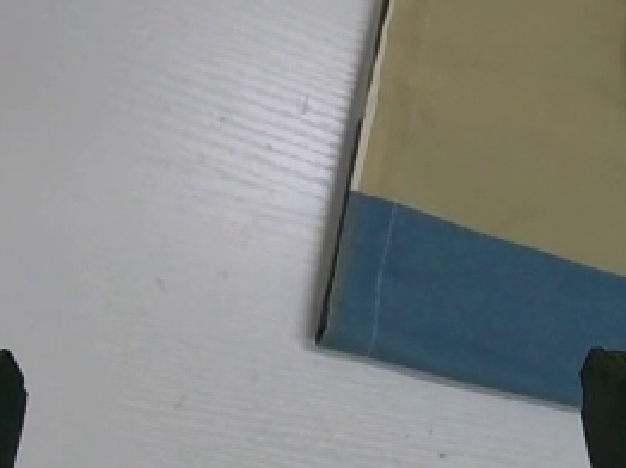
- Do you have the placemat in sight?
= Yes.
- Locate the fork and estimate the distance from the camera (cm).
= No fork in view.
